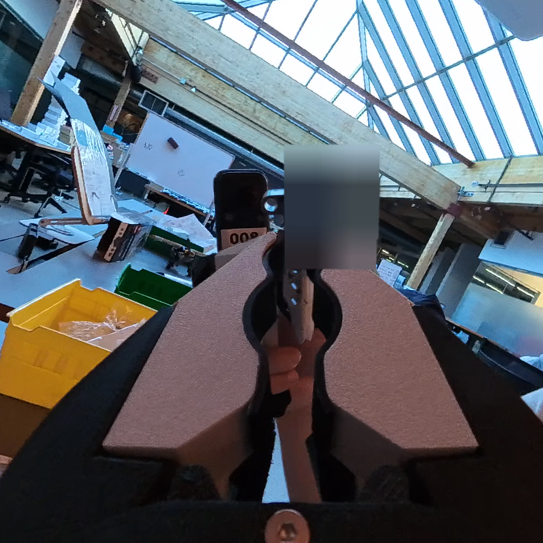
Need to know if the pale beam near 299,305 is further from the camera than the yellow bin near 41,360. Write 1 for yes and 0 for no.
Answer: 0
distance from the pale beam near 299,305 to the yellow bin near 41,360? Use cm.
Answer: 41.2
If you stretched a string from the point at 208,201 straight to the point at 339,298, how long would it be? Use cm.
Answer: 392.0
What's the 3D distance the point at 348,366 to the point at 67,434? Use cm.
Answer: 5.3
